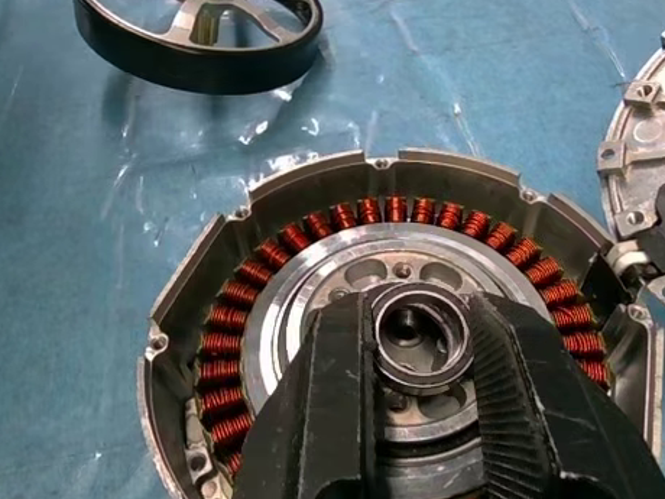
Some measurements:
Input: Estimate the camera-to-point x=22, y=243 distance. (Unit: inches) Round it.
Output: Approx. 7 in.
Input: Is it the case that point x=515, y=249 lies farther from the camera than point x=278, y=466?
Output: Yes.
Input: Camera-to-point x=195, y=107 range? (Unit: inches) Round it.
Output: Approx. 8 in.
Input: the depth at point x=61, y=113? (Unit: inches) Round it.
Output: Approx. 8 in.
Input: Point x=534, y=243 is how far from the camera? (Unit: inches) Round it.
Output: Approx. 5 in.
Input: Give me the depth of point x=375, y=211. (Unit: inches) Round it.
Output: Approx. 5 in.
